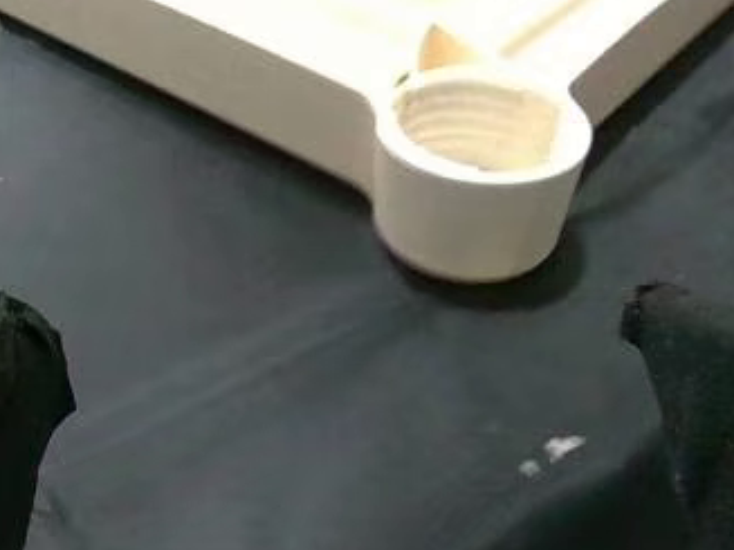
> What's the distance to point (723, 351) from the camera position? I need it in cm. Number only.
9.1
> How far from the camera would you say point (250, 445) is? I need it in cm. Number only.
20.1
> Estimate the camera's range to point (640, 37). I need it in cm. Number only.
30.6
> Compute the depth difference, point (533, 319) minus point (721, 488). I need it in cm. Number only.
14.5
